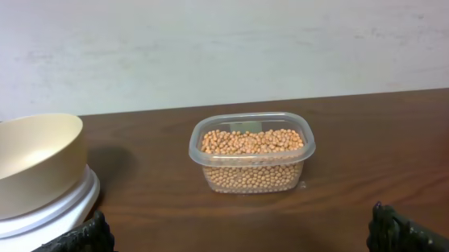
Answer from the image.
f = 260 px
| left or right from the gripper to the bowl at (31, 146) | Left. |
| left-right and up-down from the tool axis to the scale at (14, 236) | Left 246 millimeters, down 142 millimeters. |
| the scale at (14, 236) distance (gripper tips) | 319 millimeters. |
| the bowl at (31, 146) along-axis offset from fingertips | 265 millimeters. |
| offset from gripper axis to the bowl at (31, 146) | Left 295 millimeters, down 88 millimeters. |
